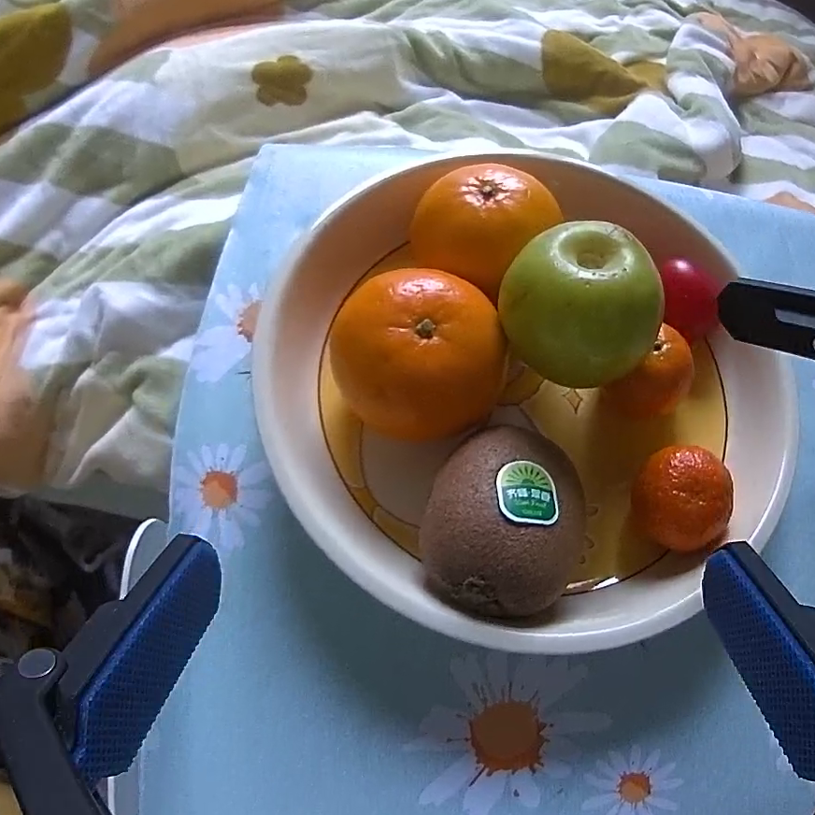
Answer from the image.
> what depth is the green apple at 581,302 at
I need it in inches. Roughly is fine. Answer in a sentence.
The distance between the lens and the green apple at 581,302 is 6 inches.
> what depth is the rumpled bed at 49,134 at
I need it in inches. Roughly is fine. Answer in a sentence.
The distance between the lens and the rumpled bed at 49,134 is 18 inches.
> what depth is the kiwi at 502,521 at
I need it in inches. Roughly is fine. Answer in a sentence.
The distance between the lens and the kiwi at 502,521 is 6 inches.
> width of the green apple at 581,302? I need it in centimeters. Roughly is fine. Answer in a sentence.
The green apple at 581,302 measures 5 centimeters across.
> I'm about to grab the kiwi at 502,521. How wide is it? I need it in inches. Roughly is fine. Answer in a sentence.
The span of the kiwi at 502,521 from edge to edge is 2 inches.
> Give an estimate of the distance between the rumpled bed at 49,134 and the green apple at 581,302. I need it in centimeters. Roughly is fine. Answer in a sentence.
The direct distance between the rumpled bed at 49,134 and the green apple at 581,302 works out to 60 centimeters.
